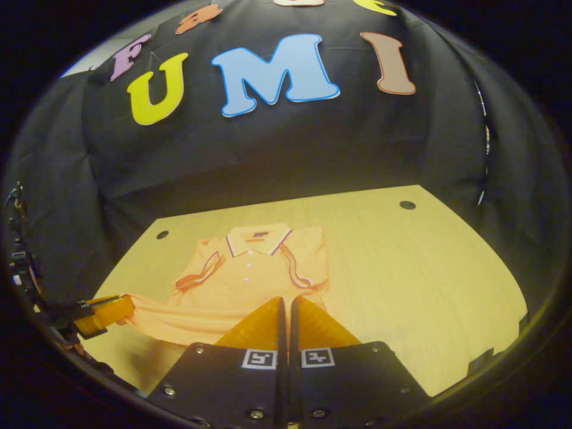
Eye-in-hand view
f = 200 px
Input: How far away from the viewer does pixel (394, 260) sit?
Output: Around 33.4 centimeters.
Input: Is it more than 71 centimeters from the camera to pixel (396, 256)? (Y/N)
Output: N
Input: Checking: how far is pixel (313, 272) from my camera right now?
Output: Roughly 34.2 centimeters from the viewpoint.
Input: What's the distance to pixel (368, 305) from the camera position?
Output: Looks like 25.9 centimeters.
